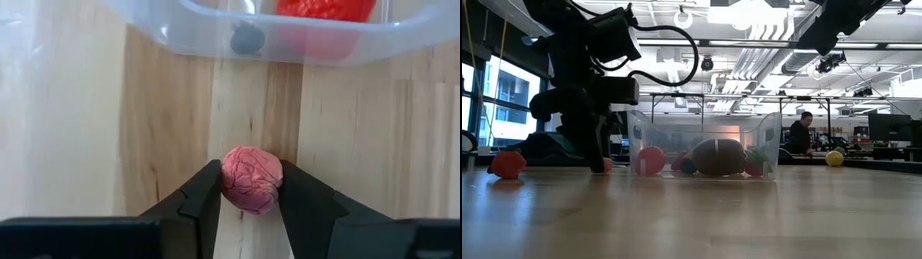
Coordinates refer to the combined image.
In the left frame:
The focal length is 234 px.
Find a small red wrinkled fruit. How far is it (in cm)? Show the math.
Pixel: (251, 178)
Edges: (240, 209), (259, 149)
Span in the image = sqrt((259 - 240)^2 + (209 - 149)^2) = 63 px
Actual span: about 2.6 cm
Distance from the camera = focal length * actual span / span in the image = 234 * 2.6 / 63 = 9.7 cm
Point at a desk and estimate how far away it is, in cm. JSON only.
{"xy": [87, 145], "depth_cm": 11.1}
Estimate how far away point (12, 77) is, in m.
0.110
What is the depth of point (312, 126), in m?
0.114
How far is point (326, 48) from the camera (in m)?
0.112
